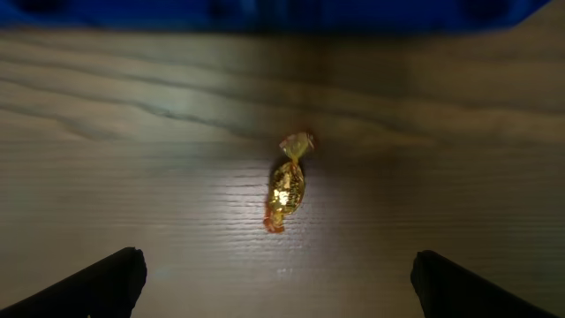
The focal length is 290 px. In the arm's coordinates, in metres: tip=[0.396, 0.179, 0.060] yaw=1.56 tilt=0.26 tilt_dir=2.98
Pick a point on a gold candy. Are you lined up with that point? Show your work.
Gold candy: at (287, 182)
Going straight down, the gripper lands at: (278, 192)
Gap right in the picture ≈ 0.004 m
Gap up in the picture ≈ 0.005 m
Picture right, in the arm's axes = (cos(yaw), sin(yaw)) = (cos(1.56), sin(1.56)) = (0.011, 1.000)
Picture up, in the arm's axes = (-sin(yaw), cos(yaw)) = (-1.000, 0.011)
Move = gap right × picture right + gap up × picture up = 0.004 × (0.011, 1.000) + 0.005 × (-1.000, 0.011) = (-0.005, 0.004) m
Goal = tip + move = (0.396, 0.179) + (-0.005, 0.004) = (0.391, 0.183) m
Distance to move = √((-0.005)² + 0.004²) = 0.006 m
Lined up (within 0.02 m)? 0.006 < 0.02, so yes
